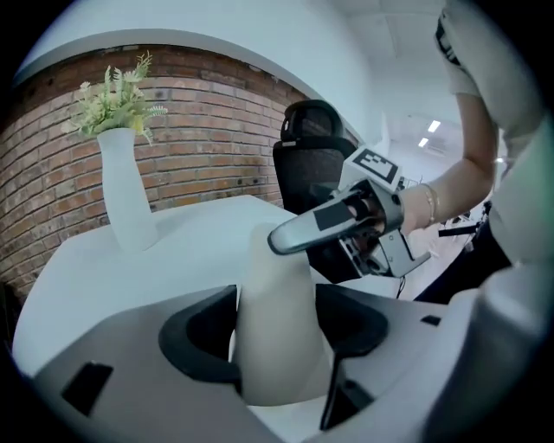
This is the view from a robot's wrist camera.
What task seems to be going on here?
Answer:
A person seems to be using grippers to handle a smooth, pale object at a white table.
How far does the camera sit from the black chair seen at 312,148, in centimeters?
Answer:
It's roughly 41.7 centimeters from the lens.
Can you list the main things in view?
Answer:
A white table, a white vase with flowers, a brick wall, a black office chair, a person's arm, a hand-held device with a square marker, and a pale object between gripper jaws.
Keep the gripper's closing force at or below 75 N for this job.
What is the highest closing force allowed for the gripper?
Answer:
75 N
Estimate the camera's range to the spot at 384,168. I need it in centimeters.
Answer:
It's 12.3 centimeters away.
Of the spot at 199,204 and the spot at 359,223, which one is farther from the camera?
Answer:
That's the spot at 199,204.
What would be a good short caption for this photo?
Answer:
Gripper holding a white object at a table
